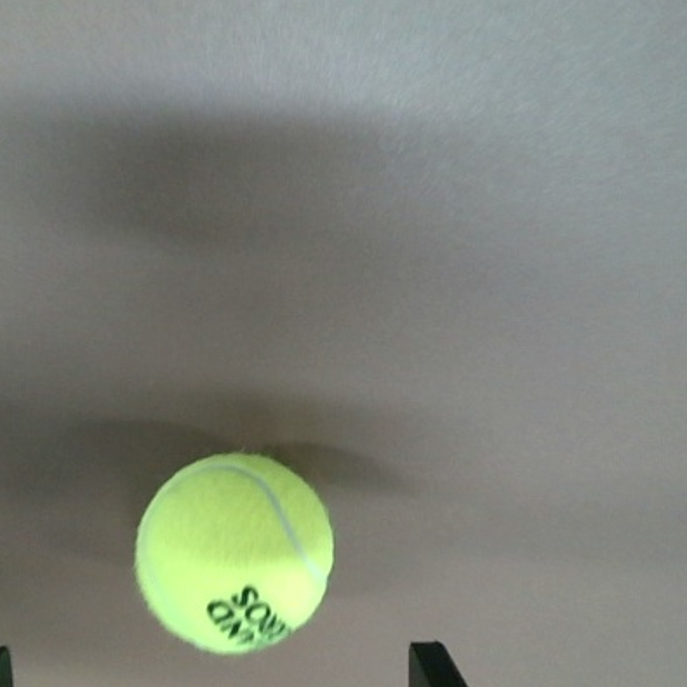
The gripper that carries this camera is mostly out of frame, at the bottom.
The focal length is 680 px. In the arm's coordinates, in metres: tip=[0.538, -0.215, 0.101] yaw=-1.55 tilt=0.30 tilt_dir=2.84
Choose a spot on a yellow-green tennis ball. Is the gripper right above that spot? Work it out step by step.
Yellow-green tennis ball: at (235, 540)
Where the gripper would land: (232, 551)
Gap right in the image ≈ 0.000 m
Gap up in the image ≈ 0.003 m
Image right, in the arm's axes = (cos(yaw), sin(yaw)) = (cos(-1.55), sin(-1.55)) = (0.021, -1.000)
Image up, in the arm's axes = (-sin(yaw), cos(yaw)) = (1.000, 0.021)
Move = gap right · image right + gap up · image up = 0.000 · (0.021, -1.000) + 0.003 · (1.000, 0.021) = (0.003, 0.000) m
Target = tip + move = (0.538, -0.215) + (0.003, 0.000) = (0.541, -0.215) m
Length of the move = √(0.003² + 0.000²) = 0.003 m
Lined up (within 0.02 m)? 0.003 < 0.02, so yes
